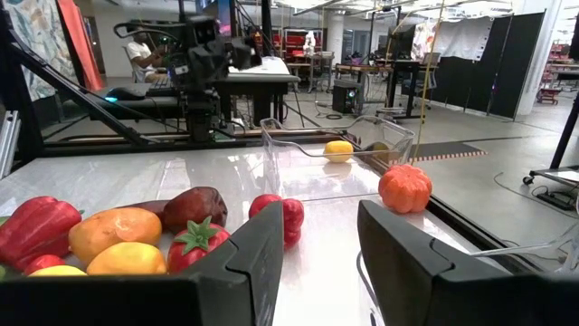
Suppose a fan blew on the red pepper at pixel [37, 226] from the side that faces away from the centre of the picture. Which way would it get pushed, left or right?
Right
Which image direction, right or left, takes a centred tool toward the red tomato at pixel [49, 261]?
Left
